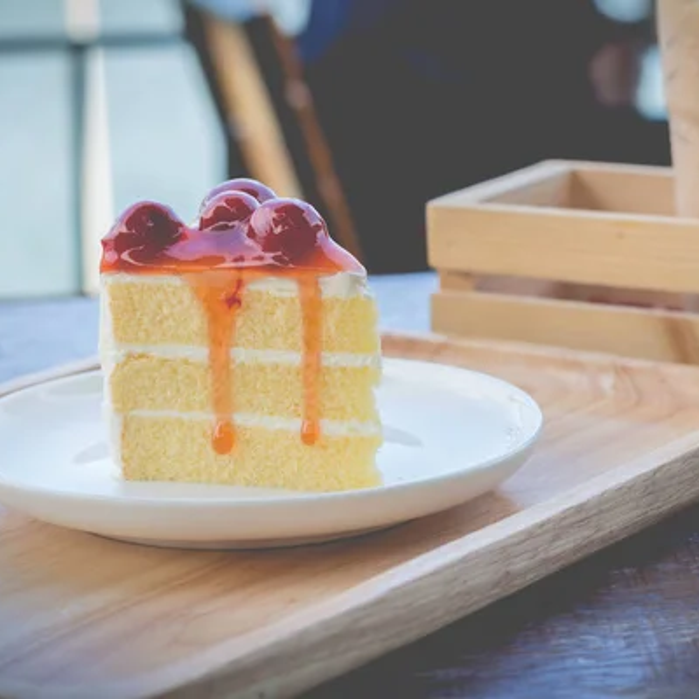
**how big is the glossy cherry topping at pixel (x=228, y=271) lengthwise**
Looks like 8.4cm.

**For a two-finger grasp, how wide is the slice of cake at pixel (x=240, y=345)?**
Around 8.5cm across.

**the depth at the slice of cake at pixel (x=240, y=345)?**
It's 74.6cm away.

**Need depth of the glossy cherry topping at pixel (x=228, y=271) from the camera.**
74.0cm or so.

